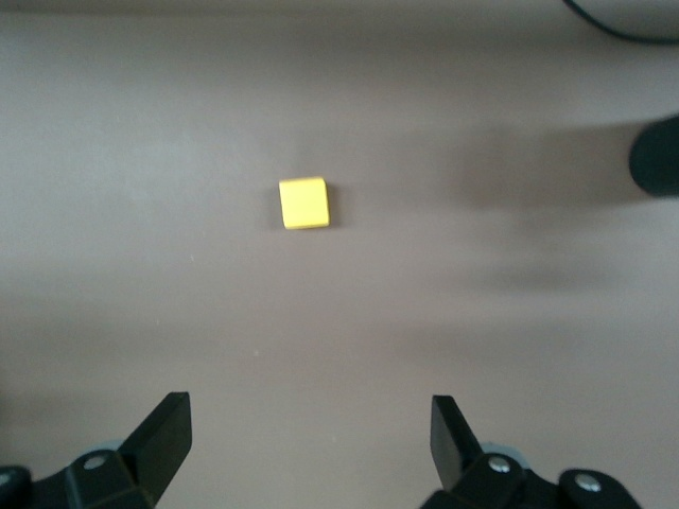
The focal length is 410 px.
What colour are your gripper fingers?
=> My gripper fingers are black.
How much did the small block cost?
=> I can't tell from the photo.
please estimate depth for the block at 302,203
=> 17.7 inches.
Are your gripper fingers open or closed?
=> They're open.
